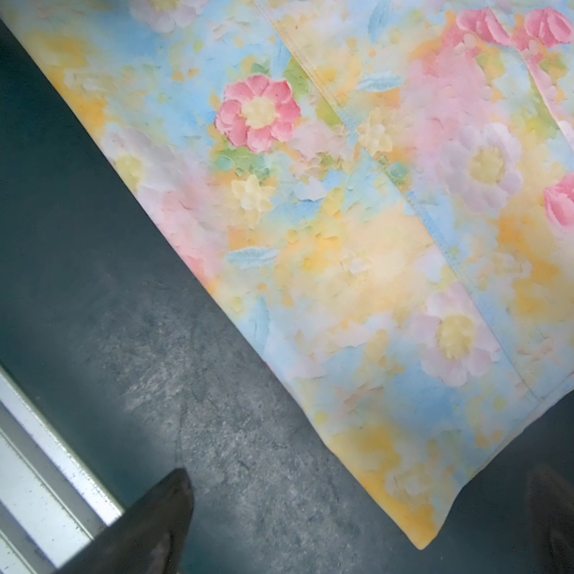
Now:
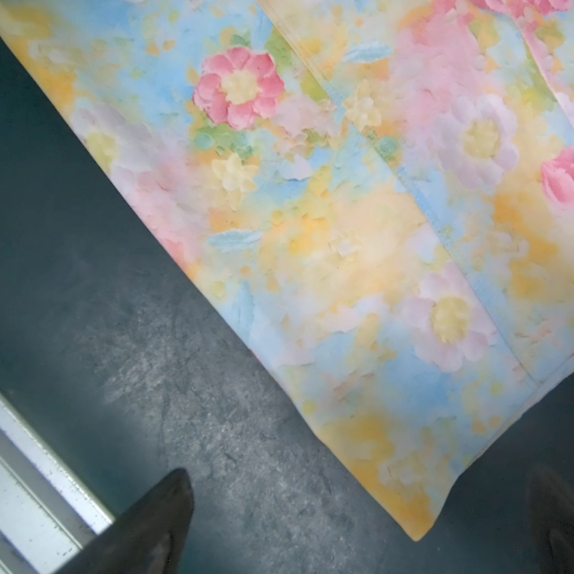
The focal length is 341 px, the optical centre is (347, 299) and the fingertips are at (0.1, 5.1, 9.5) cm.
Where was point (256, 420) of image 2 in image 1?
[269, 429]
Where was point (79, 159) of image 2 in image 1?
[106, 180]
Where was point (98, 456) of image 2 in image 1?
[118, 461]
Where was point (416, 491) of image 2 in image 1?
[421, 501]
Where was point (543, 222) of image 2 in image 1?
[546, 244]
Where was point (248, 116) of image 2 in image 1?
[266, 139]
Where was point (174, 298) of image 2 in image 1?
[193, 311]
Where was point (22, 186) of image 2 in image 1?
[52, 205]
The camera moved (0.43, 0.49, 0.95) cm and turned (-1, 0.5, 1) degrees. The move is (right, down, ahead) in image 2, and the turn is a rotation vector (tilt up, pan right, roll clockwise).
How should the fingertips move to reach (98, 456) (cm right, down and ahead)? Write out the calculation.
Same point in image 1: (118, 461)
Lens distortion: small
Without the rotation = (118, 461) rotated by (1, -0.5, -1) degrees = (118, 459)
Parallax in x = 118 - 98 = 20 px
Pixels from centre = 118 - 347 = -229 px
Depth = (focal length * move right - pixels from centre * move ahead) / parallax = (341 * 0.43 - (-229) * 0.95) / 20 = (146.63 - (-217.55)) / 20 = 364.18 / 20 = 18.2 cm
Right of the camera: about -13.3 cm
Down from the camera: about 7.9 cm
Offset = (right, down, depth) - fingertips = (-13.3, 7.9, 18.2) - (0.1, 5.1, 9.5) = (-13.4, 2.8, 8.7) cm
Between the fingers? no
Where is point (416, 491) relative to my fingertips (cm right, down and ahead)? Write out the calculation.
Same point in image 1: (421, 501)
Lens distortion: small
Without the rotation = (421, 501) rotated by (1, -0.5, -1) degrees = (421, 491)
Parallax in x = 421 - 416 = 5 px, too small to triangulate
Depth: about 18.4 cm
Right of the camera: about 3.7 cm
Down from the camera: about 9.7 cm
Offset = (right, down, depth) - fingertips = (3.7, 9.7, 18.4) - (0.1, 5.1, 9.5) = (3.6, 4.6, 8.9) cm
Between the fingers? no
